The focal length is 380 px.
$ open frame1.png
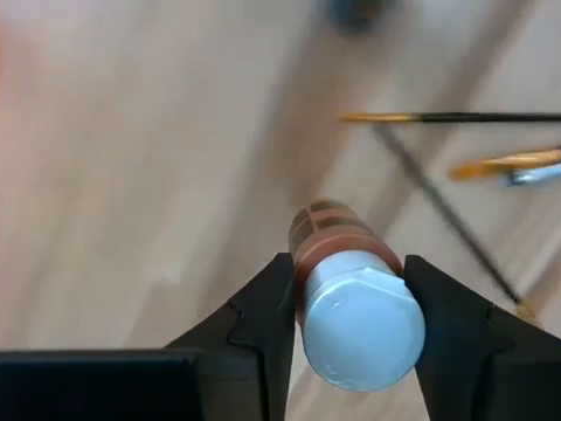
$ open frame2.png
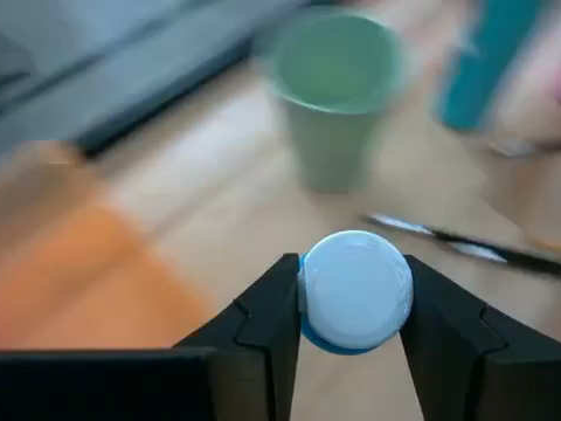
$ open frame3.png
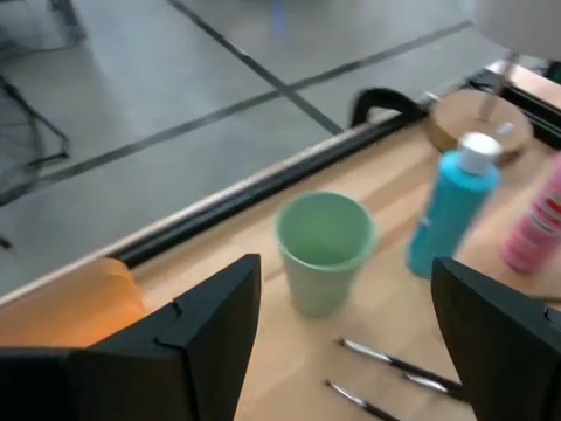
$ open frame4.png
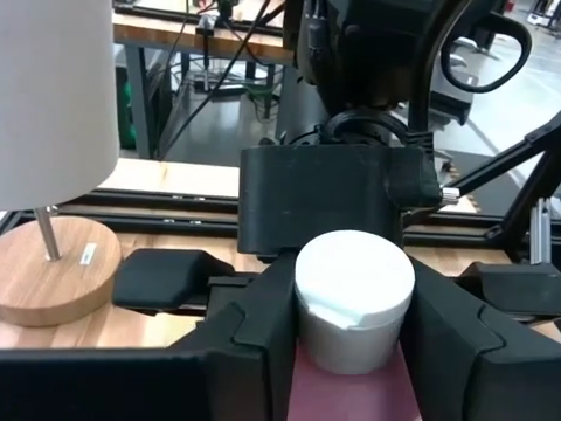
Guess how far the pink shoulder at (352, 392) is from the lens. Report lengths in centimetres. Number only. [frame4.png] 8.9
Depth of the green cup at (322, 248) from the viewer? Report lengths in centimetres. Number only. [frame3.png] 36.7
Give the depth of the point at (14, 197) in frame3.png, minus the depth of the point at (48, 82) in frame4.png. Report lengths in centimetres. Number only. 125.3
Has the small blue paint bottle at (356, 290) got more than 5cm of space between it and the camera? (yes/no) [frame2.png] Yes
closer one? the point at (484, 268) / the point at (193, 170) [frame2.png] point at (484, 268)
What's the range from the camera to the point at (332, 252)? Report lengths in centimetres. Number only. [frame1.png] 10.1
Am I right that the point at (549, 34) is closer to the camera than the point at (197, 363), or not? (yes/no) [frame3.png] No
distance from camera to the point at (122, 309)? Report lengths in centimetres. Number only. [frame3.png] 38.0
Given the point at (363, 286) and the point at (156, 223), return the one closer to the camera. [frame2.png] point at (363, 286)
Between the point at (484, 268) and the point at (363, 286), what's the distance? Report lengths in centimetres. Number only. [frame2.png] 21.1
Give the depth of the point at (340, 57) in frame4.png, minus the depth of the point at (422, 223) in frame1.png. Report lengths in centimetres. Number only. -5.2
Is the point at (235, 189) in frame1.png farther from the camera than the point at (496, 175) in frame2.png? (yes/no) No
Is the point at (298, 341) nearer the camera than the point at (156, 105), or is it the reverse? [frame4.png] point at (298, 341)
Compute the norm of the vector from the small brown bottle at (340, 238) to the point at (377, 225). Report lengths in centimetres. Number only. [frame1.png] 10.1
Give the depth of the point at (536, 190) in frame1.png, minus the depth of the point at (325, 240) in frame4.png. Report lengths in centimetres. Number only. 9.3
